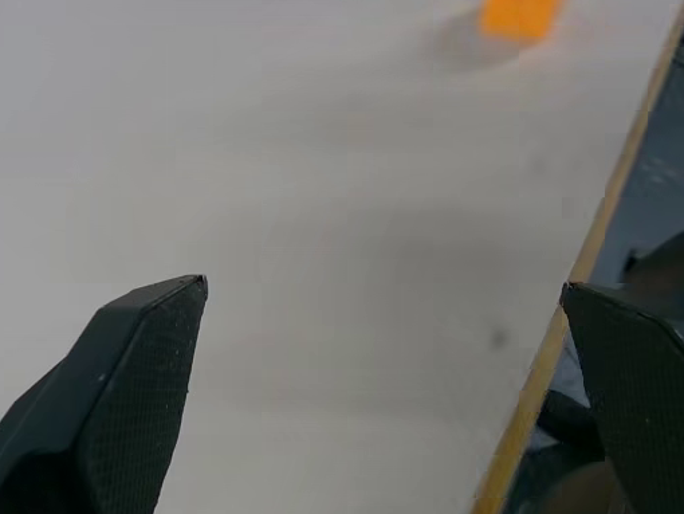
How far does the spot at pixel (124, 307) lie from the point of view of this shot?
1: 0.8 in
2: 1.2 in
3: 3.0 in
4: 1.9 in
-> 3
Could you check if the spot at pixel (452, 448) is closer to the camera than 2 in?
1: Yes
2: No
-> 2
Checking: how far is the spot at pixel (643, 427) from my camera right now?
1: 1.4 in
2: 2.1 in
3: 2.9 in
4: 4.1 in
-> 3
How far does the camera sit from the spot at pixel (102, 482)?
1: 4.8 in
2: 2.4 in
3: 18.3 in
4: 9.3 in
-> 2
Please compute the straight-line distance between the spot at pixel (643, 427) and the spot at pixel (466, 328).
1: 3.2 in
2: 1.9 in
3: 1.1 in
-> 1
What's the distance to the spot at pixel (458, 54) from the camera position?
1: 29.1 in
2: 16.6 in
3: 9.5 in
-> 3
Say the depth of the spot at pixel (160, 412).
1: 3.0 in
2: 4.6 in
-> 1
